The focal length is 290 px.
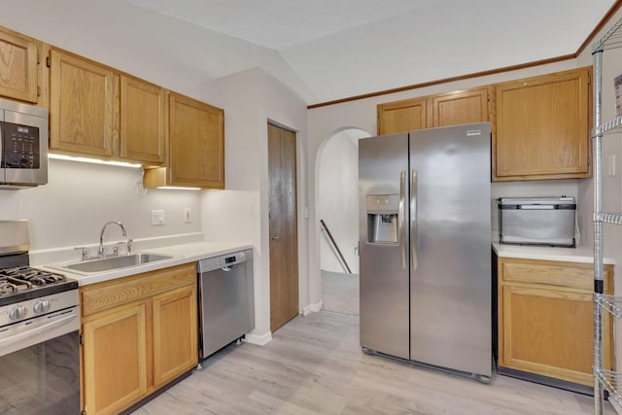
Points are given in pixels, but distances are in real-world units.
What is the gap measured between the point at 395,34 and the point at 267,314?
279 centimetres

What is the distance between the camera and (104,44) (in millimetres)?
2205

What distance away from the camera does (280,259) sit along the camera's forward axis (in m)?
3.08

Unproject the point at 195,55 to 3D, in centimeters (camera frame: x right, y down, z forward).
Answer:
(-109, -143, 277)

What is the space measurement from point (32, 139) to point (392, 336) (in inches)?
106

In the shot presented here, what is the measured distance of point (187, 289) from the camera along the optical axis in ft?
7.02

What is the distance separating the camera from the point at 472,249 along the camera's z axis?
82.2 inches

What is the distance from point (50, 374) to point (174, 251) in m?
1.12

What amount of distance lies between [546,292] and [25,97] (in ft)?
11.0

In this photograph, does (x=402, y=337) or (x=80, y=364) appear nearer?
(x=80, y=364)

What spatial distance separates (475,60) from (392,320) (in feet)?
7.80

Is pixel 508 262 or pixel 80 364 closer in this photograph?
pixel 80 364

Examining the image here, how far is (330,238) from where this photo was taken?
5727 mm

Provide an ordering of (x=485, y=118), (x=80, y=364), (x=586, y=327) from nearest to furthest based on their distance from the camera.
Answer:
(x=80, y=364)
(x=586, y=327)
(x=485, y=118)

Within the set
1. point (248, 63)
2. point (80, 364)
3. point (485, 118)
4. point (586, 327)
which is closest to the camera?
point (80, 364)

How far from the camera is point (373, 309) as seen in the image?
2.43 metres

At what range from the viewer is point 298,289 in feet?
11.2

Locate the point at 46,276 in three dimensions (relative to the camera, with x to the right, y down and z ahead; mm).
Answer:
(-1358, 354, 1507)

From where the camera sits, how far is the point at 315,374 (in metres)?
2.21

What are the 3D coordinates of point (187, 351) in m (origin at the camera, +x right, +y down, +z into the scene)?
(-0.90, 1.05, 2.13)

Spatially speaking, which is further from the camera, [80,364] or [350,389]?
[350,389]

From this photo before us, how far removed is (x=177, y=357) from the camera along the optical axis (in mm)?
2062

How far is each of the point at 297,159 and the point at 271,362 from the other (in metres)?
2.08
